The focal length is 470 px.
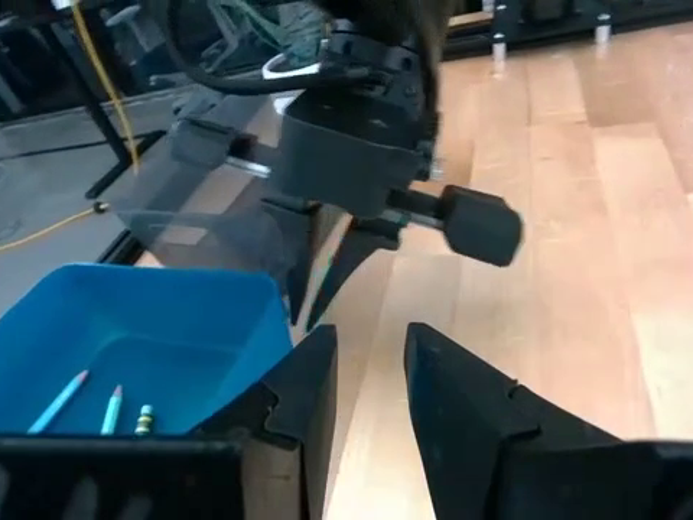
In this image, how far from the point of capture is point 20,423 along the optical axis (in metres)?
0.289

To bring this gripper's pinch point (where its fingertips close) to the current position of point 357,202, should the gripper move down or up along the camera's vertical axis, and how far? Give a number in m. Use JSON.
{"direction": "up", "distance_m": 0.044}

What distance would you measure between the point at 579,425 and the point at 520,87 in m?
0.493

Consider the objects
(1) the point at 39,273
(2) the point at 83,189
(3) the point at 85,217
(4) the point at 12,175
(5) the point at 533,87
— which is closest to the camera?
(5) the point at 533,87

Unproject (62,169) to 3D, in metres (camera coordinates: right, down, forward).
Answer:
(-1.921, -0.611, 3.084)

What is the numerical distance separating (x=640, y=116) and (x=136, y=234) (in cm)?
41.5

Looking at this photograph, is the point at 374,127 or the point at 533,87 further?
the point at 533,87

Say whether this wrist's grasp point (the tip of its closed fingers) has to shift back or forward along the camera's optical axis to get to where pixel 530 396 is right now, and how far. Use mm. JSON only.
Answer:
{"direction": "back", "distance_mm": 38}

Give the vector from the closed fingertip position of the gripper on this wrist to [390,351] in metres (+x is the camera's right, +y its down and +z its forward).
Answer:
(0.019, 0.034, 0.167)

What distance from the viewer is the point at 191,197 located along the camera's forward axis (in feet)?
1.329

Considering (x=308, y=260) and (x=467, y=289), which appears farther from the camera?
(x=467, y=289)

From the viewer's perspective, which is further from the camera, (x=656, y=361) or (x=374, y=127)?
(x=656, y=361)

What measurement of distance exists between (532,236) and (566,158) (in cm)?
9.8

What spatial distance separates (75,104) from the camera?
3726 millimetres

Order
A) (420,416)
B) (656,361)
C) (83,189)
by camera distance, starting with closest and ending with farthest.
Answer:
1. (420,416)
2. (656,361)
3. (83,189)

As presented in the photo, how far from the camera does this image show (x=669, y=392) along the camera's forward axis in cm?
22.0

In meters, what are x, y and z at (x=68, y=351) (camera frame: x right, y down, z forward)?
(-0.194, 0.064, 0.317)

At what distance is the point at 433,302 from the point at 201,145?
0.545 ft

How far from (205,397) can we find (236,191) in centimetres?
22.1

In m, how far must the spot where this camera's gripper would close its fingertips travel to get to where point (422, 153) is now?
0.102

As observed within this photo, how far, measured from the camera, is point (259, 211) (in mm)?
279

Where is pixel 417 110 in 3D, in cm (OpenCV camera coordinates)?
(3.3, -7.1, 22.3)

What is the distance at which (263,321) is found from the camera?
0.729ft

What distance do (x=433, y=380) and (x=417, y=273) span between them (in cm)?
23.7

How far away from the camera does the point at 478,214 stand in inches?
9.32

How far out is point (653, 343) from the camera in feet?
0.787

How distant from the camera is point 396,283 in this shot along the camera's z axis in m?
0.317
